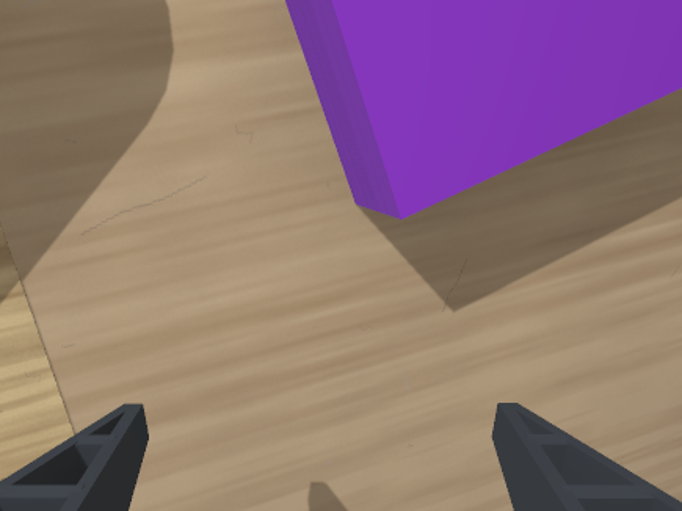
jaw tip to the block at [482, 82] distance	9 centimeters
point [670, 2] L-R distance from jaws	9 centimeters right
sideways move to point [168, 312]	4 centimeters left
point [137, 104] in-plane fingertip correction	5 centimeters left / 5 centimeters up
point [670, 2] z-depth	15 centimeters
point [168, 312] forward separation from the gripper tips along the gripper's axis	5 centimeters
